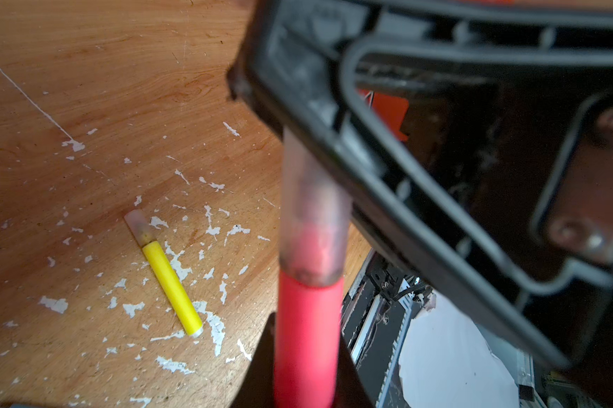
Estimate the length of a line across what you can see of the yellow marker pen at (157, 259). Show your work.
Actual size ~ 13.5 cm
Opposite edges: (131, 211), (198, 335)
Size in the image = sqrt((198 - 131)**2 + (335 - 211)**2) = 141 px
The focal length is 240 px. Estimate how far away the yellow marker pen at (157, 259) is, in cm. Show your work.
Distance = focal length * actual size / size in the image = 240 * 13.5 / 141 = 23.0 cm
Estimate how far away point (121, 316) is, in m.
0.21
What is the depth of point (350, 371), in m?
0.07
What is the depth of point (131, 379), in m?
0.20
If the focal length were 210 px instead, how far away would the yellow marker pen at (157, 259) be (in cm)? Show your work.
Distance = focal length * actual size / size in the image = 210 * 13.5 / 141 = 20.1 cm
